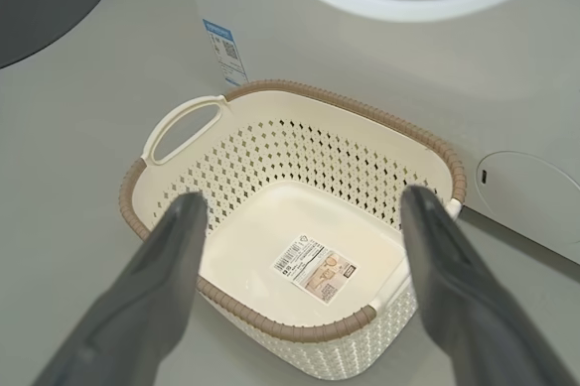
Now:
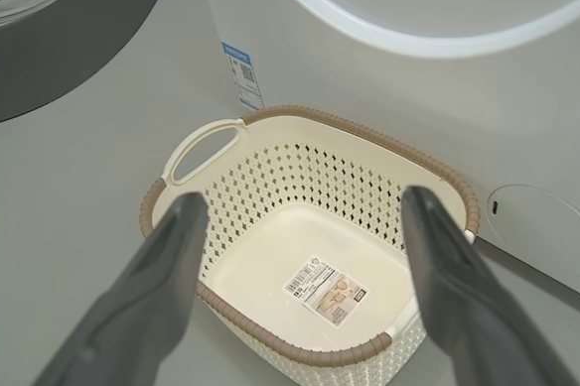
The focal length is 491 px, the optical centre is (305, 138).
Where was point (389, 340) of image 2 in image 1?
[374, 313]
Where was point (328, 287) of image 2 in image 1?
[317, 264]
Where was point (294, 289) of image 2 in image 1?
[282, 267]
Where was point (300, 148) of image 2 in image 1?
[285, 124]
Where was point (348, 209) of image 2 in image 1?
[336, 185]
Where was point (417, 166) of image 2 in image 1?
[403, 136]
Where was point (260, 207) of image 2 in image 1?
[247, 186]
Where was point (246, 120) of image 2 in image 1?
[228, 96]
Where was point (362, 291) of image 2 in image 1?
[351, 267]
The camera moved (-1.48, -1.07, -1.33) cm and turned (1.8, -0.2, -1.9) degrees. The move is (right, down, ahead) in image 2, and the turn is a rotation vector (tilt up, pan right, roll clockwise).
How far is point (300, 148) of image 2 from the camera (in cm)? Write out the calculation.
Match in image 1: (285, 124)
Lens distortion: small
With the camera's turn undone = (285, 124) rotated by (-1.8, 0.2, 1.9) degrees = (287, 139)
Parallax in x = 287 - 300 = -13 px
Pixels from centre = 287 - 305 = -18 px
Depth = (focal length * move right - pixels from centre * move ahead) / parallax = (491 * (-1.48) - (-18) * (-1.33)) / (-13) = (-726.68 - 23.94) / (-13) = -750.62 / (-13) = 57.7 cm
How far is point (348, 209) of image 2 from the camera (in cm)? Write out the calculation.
Match in image 1: (336, 185)
Lens distortion: small
With the camera's turn undone = (336, 185) rotated by (-1.8, 0.2, 1.9) degrees = (336, 202)
Parallax in x = 336 - 348 = -12 px
Pixels from centre = 336 - 305 = 31 px
Depth = (focal length * move right - pixels from centre * move ahead) / parallax = (491 * (-1.48) - 31 * (-1.33)) / (-12) = (-726.68 - (-41.23)) / (-12) = -685.45 / (-12) = 57.1 cm
